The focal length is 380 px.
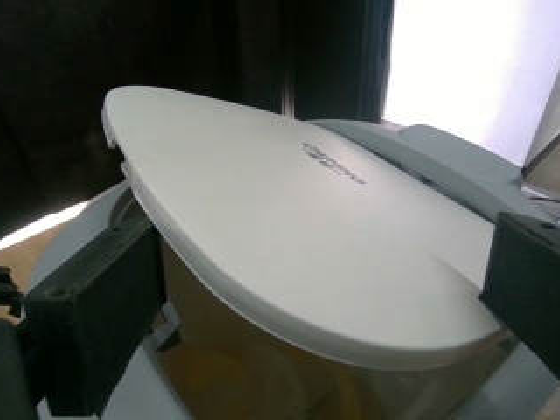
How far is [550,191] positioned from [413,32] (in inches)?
34.66

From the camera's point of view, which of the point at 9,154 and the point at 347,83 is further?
the point at 347,83

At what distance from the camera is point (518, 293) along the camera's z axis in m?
0.081

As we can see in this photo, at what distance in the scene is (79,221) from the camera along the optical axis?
17.6cm

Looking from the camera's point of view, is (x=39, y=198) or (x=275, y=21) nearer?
(x=39, y=198)

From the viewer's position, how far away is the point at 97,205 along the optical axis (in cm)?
18.2

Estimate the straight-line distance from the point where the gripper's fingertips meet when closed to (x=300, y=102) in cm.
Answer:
165.5

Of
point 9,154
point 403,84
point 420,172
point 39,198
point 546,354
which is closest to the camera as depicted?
point 546,354

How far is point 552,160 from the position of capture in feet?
5.663

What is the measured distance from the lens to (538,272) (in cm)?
7.6

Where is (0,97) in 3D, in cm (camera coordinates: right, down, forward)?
(-78.2, -31.7, 107.9)

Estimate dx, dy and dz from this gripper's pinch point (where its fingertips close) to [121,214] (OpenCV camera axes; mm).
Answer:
(-86, -4, 69)

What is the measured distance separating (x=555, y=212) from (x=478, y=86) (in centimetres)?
58.4

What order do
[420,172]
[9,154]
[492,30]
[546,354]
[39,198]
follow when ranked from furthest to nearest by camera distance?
[492,30] → [39,198] → [9,154] → [420,172] → [546,354]

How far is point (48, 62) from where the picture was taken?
3.637ft

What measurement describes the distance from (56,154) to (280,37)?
0.943 m

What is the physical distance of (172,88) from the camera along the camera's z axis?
139.7 cm

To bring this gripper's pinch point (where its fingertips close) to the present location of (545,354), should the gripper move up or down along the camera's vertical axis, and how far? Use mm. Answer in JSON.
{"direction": "down", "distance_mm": 23}

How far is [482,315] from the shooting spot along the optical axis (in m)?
0.094

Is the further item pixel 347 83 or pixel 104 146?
pixel 347 83

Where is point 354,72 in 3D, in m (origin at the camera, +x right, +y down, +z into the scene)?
(0.289, -0.532, 1.463)

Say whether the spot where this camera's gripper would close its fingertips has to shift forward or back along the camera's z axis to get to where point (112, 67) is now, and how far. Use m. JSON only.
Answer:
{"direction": "forward", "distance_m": 1.110}

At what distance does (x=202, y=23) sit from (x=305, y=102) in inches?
21.07

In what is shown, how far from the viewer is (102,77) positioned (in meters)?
1.217

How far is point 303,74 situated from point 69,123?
90.8 centimetres

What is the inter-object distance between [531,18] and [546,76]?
21.3 cm

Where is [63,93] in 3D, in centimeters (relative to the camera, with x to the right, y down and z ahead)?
(-65.9, -35.6, 117.1)
